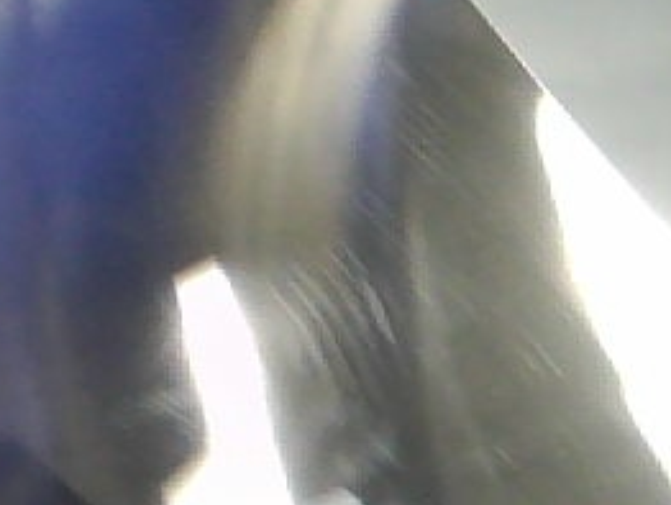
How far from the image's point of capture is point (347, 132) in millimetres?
562

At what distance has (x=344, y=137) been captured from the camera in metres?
0.559

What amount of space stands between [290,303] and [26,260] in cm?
10.1

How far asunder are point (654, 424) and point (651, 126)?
5.501 feet

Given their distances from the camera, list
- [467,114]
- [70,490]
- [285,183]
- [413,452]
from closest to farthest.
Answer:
[70,490] → [413,452] → [285,183] → [467,114]

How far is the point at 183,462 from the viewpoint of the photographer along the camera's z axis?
415mm

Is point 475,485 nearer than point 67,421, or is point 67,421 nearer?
point 67,421

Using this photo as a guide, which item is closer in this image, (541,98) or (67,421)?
(67,421)

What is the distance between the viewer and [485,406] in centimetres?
48.5

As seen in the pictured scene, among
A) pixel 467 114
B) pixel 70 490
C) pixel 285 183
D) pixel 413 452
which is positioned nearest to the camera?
pixel 70 490

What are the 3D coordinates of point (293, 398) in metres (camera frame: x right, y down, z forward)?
(-0.015, 0.052, 0.451)

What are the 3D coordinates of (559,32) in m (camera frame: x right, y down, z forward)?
(0.373, -0.368, 2.205)

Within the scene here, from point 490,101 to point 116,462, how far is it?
29.2 centimetres

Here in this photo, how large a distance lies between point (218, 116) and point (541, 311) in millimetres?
157

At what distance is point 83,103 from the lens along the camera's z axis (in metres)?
0.510

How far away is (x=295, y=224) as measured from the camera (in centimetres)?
51.1

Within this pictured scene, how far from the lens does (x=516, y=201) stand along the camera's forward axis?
57.5 centimetres

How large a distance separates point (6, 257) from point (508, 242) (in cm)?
22.1

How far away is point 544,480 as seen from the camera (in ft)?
1.550

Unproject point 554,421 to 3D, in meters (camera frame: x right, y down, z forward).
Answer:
(0.084, 0.065, 0.494)

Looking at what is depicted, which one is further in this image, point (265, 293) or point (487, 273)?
point (487, 273)

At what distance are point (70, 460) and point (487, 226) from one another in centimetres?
23.1

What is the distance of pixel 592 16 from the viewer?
2278 millimetres
